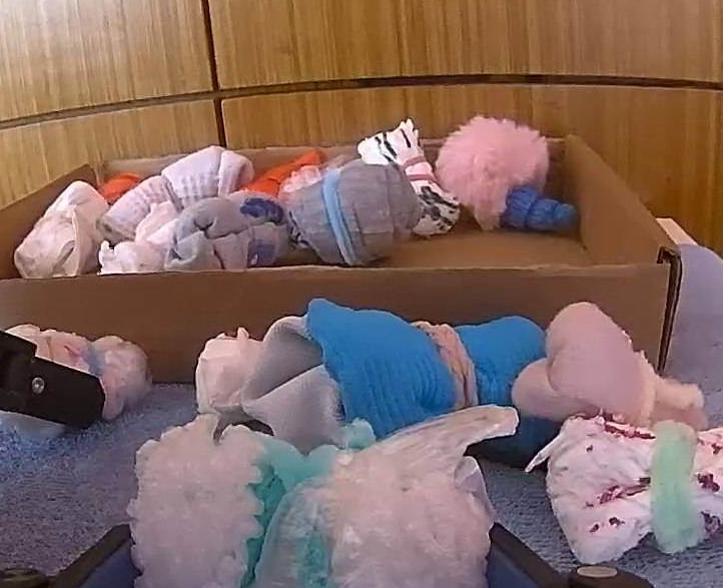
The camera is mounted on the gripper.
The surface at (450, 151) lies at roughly 380 mm from the camera.
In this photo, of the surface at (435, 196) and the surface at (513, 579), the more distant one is the surface at (435, 196).
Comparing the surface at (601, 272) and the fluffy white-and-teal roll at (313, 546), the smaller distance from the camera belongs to the fluffy white-and-teal roll at (313, 546).
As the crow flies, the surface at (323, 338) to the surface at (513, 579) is 98 mm.
